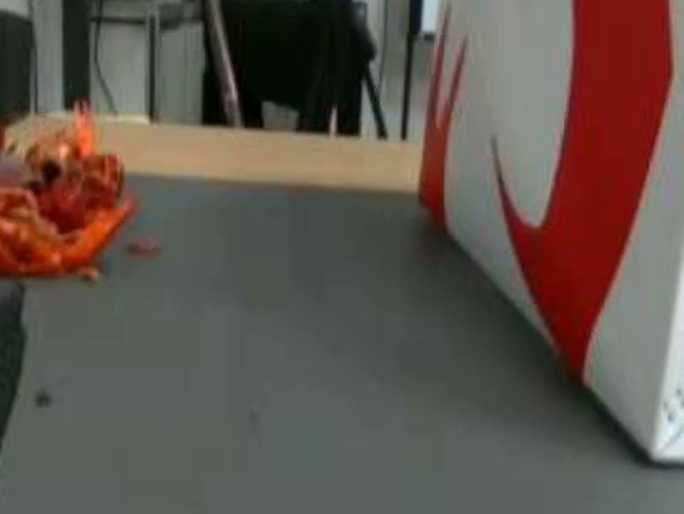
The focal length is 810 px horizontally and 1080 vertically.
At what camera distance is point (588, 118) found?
27.3 cm

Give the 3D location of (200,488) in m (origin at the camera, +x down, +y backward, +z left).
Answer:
(0.045, -0.204, 0.037)

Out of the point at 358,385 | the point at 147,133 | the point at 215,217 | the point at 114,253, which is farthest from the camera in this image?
the point at 147,133

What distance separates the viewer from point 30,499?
0.637 feet

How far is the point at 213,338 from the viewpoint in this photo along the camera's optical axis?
0.966 ft

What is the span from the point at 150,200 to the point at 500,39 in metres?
0.232

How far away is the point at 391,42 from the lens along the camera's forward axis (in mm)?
2626

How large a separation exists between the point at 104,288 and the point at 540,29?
192 millimetres

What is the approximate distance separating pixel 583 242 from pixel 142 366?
0.152 m

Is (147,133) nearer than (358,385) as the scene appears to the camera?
No

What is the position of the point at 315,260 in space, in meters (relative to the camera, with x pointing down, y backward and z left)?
(0.001, -0.397, 0.014)

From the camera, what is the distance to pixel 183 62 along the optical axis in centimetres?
235.6

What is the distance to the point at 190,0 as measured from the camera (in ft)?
8.134

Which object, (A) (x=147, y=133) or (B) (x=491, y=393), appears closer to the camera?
(B) (x=491, y=393)

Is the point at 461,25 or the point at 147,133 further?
the point at 147,133

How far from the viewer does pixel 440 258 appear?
1.354ft

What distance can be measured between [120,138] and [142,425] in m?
0.479

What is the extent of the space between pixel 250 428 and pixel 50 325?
0.349ft

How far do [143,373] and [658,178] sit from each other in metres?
0.165

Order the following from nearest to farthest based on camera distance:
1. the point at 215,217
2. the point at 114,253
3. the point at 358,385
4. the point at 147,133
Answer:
the point at 358,385
the point at 114,253
the point at 215,217
the point at 147,133

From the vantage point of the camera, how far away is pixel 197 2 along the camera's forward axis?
2.598m

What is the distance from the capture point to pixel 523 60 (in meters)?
0.321

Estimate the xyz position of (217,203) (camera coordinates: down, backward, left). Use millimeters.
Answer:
(-24, -483, 76)
